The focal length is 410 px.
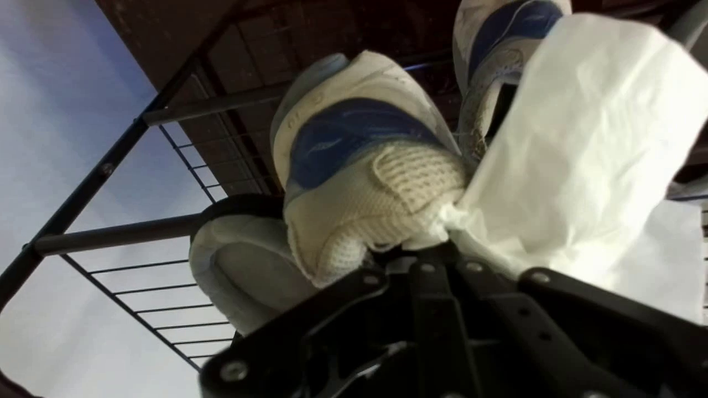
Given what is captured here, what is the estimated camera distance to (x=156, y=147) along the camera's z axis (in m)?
0.875

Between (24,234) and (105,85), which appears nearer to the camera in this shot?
(24,234)

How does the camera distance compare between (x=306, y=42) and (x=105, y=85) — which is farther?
(x=105, y=85)

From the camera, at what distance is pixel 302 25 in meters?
0.499

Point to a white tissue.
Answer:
[591, 149]

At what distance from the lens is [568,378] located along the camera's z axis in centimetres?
7.4

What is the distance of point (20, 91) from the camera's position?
0.643m

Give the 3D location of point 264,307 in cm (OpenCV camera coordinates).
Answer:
(-6.0, 6.8, 26.2)

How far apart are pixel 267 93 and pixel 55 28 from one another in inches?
22.70

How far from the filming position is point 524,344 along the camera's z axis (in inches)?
3.42

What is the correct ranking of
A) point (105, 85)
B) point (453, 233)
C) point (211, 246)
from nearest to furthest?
point (453, 233), point (211, 246), point (105, 85)

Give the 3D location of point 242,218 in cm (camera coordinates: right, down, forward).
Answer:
(-6.2, 0.9, 22.0)

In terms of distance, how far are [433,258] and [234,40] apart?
0.486 m

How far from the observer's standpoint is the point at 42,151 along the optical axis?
0.668 m

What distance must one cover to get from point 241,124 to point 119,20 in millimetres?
198

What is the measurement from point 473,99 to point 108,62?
79.0 cm

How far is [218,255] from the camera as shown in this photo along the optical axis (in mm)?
230

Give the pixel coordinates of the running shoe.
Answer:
(371, 143)

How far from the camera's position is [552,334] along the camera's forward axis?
0.294ft
